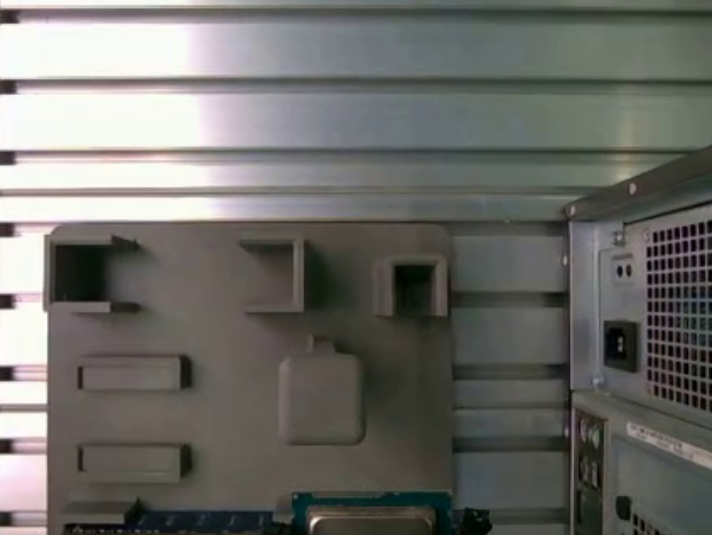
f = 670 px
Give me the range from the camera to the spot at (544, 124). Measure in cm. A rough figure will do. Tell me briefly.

Somewhere near 38 cm.

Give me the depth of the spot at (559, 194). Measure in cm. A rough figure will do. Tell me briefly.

I'd estimate 38 cm.

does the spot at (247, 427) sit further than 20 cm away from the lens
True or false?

True.

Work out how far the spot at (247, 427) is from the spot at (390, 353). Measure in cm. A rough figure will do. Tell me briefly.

The distance is about 9 cm.

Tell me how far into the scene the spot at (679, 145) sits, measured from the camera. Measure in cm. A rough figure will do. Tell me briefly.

I'd say 38 cm.

